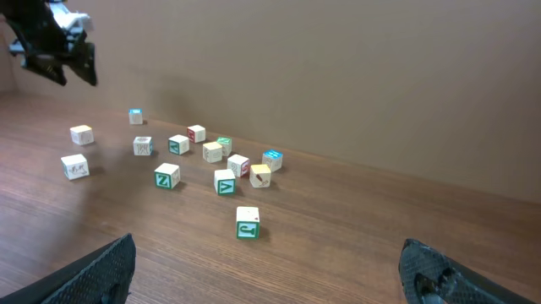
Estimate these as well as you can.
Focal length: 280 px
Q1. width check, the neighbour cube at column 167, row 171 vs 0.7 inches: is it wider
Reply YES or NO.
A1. YES

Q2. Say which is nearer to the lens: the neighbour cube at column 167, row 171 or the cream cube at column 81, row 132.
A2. the neighbour cube

